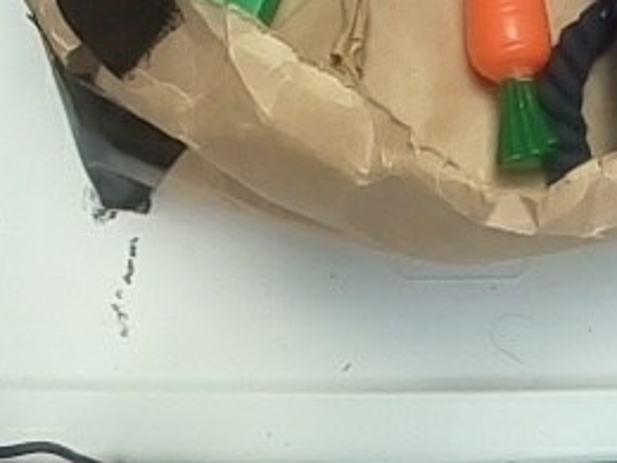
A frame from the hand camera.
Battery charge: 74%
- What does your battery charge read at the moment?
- My battery charge reads 74%.
- Judging from the image, how far is the spot at pixel (278,255) from the point at (478,331)?
- Estimated: 7.8 cm.
- Work out how far the point at (478,331) is from the camera's viewpoint.
- The camera is 28.0 cm from the point at (478,331).
- Quick one: depth of the spot at pixel (181,207)?
- It's roughly 29.7 cm from the lens.
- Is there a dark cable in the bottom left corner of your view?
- Yes, there is.
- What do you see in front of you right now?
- I see an open brown paper bag with black patches on a white surface, with an orange and green plastic carrot, something dark and twisted, and a bit of something green inside it.
- how far away is the spot at pixel (281,383) from the camera in this shot
- 28.5 cm or so.
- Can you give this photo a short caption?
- A crumpled brown paper bag holding a toy carrot on a white surface.
